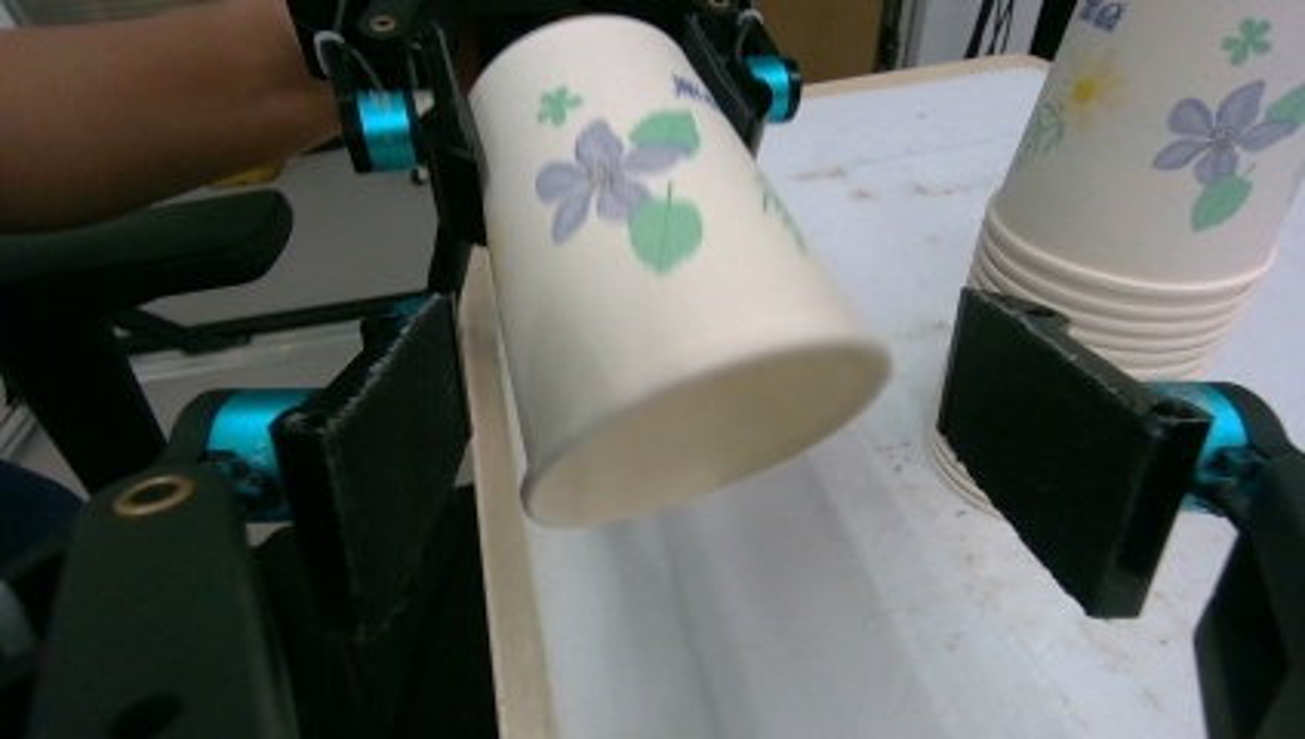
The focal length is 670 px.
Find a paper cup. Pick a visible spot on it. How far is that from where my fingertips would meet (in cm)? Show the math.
Where the fingertips would meet: pixel (705, 407), depth ≈ 11.2 cm
Paper cup: pixel (694, 358), depth ≈ 8.6 cm
Ahead = object depth - fingertip depth = 8.6 - 11.2 = -2.6 cm
Right of the fingertips ≈ -0.3 cm
Down from the fingertips ≈ -0.8 cm
Distance = √(ahead² + right² + down²) = √((-2.6)² + (-0.3)² + (-0.8)²) = 2.7 cm
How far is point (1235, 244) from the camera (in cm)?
16.5
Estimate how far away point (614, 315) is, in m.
0.092
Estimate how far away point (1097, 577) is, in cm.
7.4
